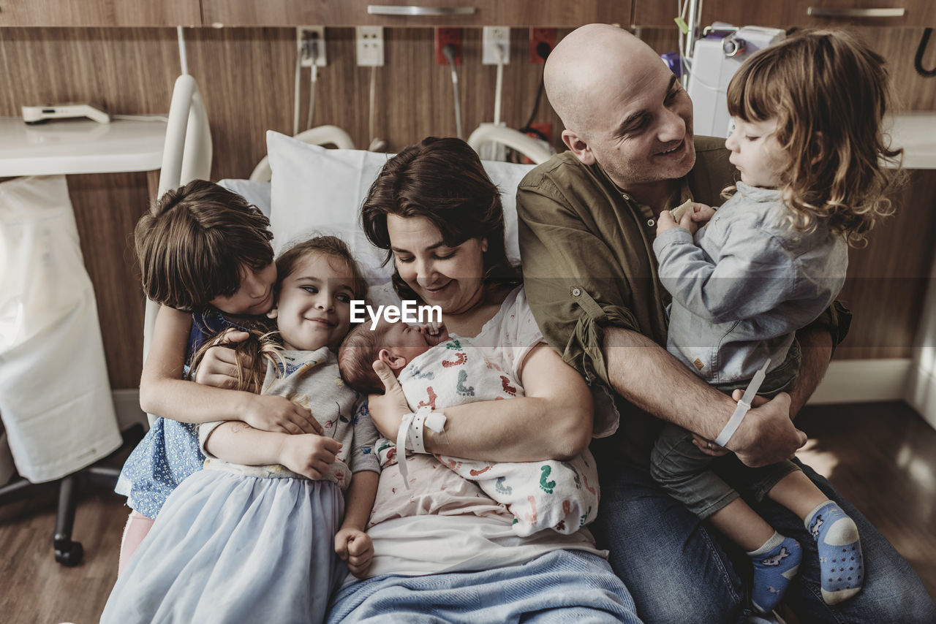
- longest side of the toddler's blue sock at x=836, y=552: 0.19 metres
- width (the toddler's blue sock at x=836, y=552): 0.08 metres
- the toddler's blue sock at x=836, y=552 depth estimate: 2.07 metres
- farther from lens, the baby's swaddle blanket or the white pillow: The white pillow
